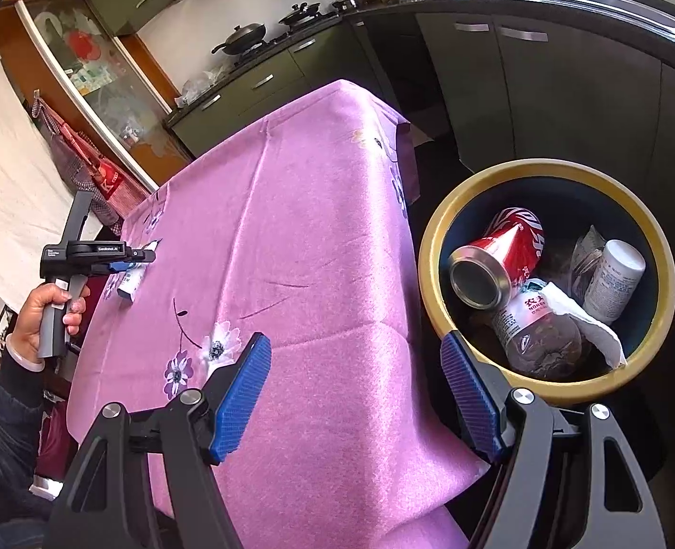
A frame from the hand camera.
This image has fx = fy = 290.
**How far is the red can at pixel (503,255) from the spot at (512,142)? Measure in inches. Number only.**
25.8

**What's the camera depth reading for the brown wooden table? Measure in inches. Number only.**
not visible

